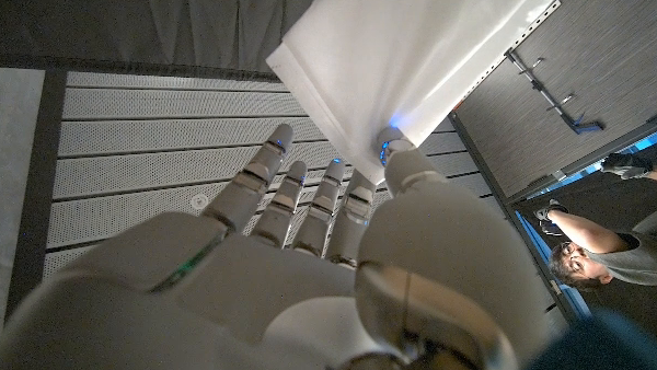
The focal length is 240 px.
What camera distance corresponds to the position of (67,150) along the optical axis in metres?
1.138

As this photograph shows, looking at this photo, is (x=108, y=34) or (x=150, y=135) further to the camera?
(x=150, y=135)

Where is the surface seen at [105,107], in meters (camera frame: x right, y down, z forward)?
(-1.097, -0.351, 1.277)

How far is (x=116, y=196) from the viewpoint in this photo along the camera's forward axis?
1.111m

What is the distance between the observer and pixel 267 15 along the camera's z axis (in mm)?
574

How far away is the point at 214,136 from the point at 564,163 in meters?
2.142

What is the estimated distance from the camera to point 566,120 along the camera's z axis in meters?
1.423

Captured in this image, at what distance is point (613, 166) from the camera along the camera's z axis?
106.2cm

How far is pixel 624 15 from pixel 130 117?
2496 mm

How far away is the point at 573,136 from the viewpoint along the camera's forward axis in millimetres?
1423

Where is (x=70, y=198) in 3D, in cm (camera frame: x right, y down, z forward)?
(-105.3, 5.3, 105.7)

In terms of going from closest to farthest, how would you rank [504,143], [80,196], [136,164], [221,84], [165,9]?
[165,9] < [80,196] < [136,164] < [221,84] < [504,143]

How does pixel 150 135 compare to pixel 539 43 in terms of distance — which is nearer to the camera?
pixel 150 135

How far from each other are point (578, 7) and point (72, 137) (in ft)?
8.495

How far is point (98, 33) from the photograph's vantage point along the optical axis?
1.695ft

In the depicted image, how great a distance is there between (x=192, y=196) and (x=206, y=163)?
0.187 metres

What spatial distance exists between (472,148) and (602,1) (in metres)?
0.953

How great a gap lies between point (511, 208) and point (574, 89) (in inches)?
31.66

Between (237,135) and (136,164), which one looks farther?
(237,135)

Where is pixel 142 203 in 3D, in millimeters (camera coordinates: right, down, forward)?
(-819, 76, 1127)

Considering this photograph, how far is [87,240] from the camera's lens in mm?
1008

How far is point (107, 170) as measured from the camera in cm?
115.2

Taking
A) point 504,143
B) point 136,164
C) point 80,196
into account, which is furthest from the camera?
point 504,143
